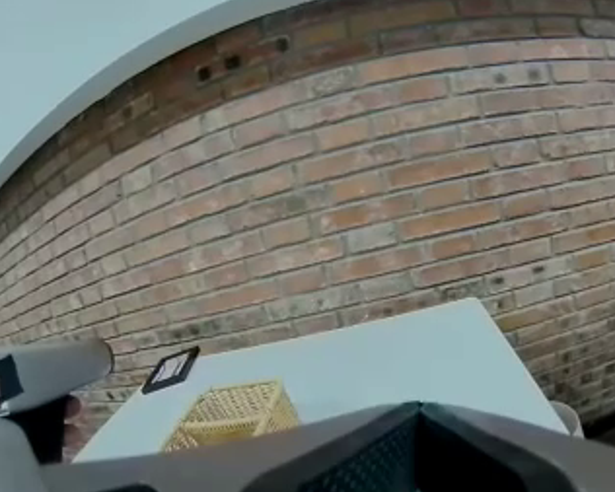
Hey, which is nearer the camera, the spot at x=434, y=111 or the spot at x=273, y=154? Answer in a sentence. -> Depth-wise, of the spot at x=434, y=111 and the spot at x=273, y=154, the nearer is the spot at x=434, y=111.
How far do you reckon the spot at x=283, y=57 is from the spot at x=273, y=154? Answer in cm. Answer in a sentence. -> The straight-line distance between the spot at x=283, y=57 and the spot at x=273, y=154 is 21.3 centimetres.
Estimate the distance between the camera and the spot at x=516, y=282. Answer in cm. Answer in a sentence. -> Seen from the camera, the spot at x=516, y=282 lies at a depth of 56.9 centimetres.
